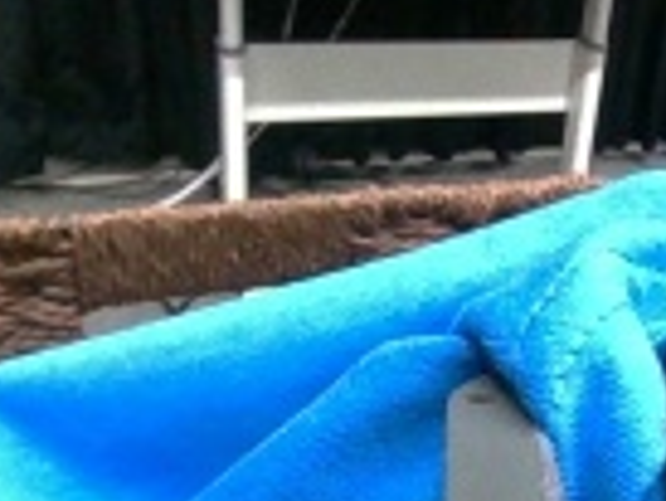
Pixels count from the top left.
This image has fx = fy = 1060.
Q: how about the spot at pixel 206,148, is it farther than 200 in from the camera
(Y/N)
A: N.
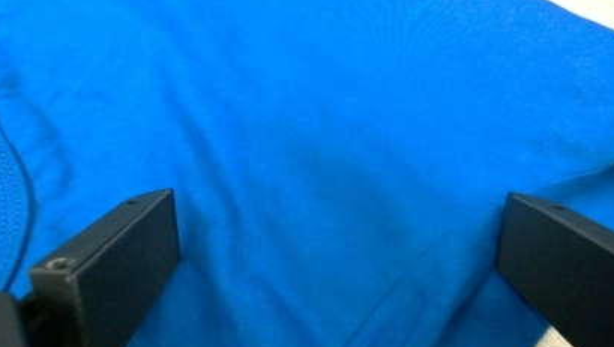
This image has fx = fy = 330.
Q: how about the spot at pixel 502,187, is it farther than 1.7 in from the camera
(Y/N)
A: Y.
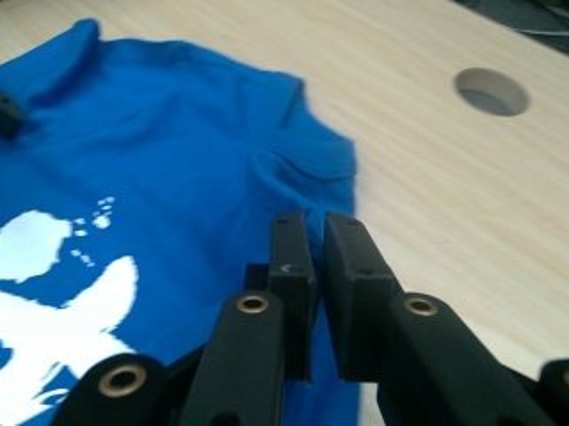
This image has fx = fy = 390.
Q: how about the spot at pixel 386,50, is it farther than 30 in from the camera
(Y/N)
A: N.
